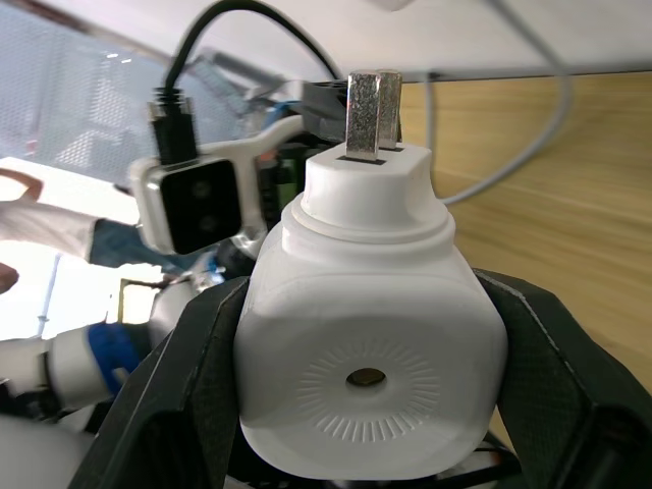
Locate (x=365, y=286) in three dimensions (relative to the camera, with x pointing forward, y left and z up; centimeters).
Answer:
(7.2, -0.7, -0.7)

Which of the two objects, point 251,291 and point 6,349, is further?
point 6,349

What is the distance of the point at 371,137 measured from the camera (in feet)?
0.259

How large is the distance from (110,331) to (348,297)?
0.310 metres

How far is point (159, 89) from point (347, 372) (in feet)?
0.517

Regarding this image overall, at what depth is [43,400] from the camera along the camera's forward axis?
11.29 inches

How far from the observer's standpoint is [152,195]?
175mm

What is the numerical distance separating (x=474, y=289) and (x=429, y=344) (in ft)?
0.044

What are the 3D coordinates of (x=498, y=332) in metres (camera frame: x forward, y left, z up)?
(0.076, -0.033, -0.017)

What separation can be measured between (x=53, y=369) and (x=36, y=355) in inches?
0.76

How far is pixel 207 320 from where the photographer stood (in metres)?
0.076

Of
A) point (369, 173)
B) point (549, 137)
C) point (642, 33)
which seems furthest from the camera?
point (549, 137)

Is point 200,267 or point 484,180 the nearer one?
point 200,267

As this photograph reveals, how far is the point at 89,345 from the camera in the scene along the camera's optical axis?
30.7 cm

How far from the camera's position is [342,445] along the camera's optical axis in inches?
3.48

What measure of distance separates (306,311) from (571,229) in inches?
11.69

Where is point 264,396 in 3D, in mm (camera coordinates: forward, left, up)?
(81, 13, -31)

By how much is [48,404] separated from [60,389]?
1.2 centimetres

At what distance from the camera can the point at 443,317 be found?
73mm

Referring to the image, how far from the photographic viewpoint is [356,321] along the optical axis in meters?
0.073

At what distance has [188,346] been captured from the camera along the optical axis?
68mm

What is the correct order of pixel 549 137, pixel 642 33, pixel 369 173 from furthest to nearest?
1. pixel 549 137
2. pixel 642 33
3. pixel 369 173

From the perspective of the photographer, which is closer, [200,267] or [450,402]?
[450,402]
